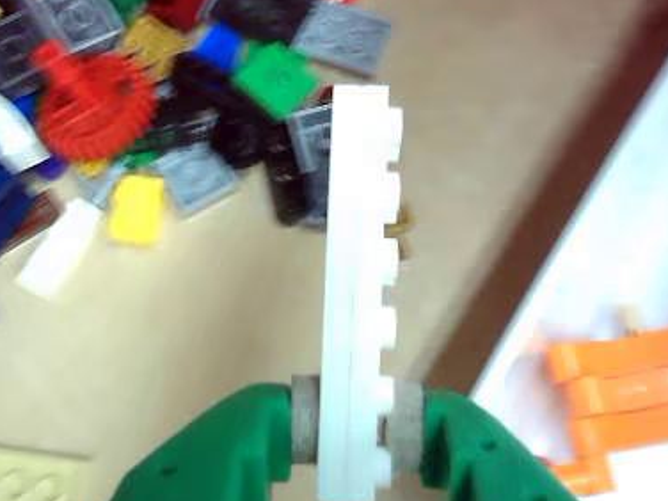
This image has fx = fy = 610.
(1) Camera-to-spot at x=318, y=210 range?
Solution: Approx. 0.188 meters
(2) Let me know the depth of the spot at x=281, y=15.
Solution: Approx. 0.196 meters
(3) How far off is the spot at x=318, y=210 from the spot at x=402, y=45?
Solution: Approx. 0.071 meters
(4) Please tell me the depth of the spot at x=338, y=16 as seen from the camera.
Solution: Approx. 0.206 meters
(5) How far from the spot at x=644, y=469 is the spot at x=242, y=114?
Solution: Approx. 0.159 meters
